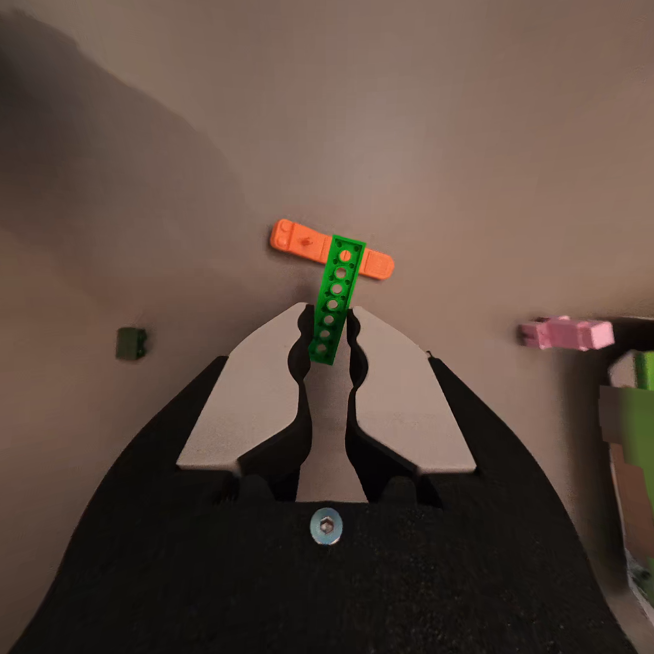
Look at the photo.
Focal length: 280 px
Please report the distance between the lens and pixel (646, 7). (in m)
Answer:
0.184
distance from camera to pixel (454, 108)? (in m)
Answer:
0.172
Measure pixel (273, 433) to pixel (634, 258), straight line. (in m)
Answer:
0.282
